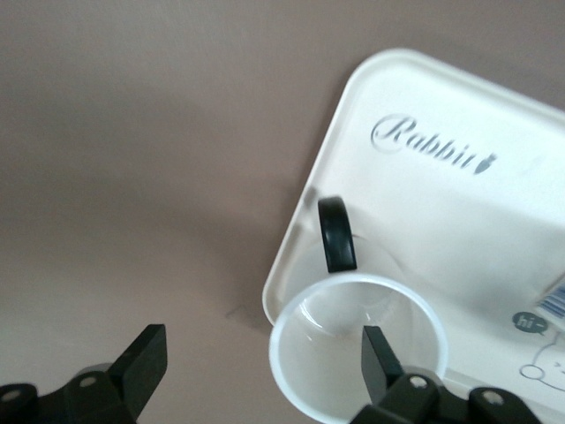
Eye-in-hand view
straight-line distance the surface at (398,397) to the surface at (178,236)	20.7 centimeters.
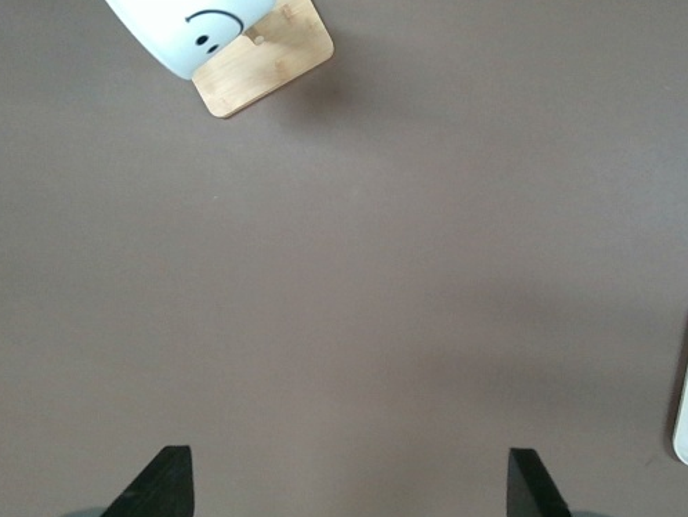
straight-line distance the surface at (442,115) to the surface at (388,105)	6.3 centimeters.
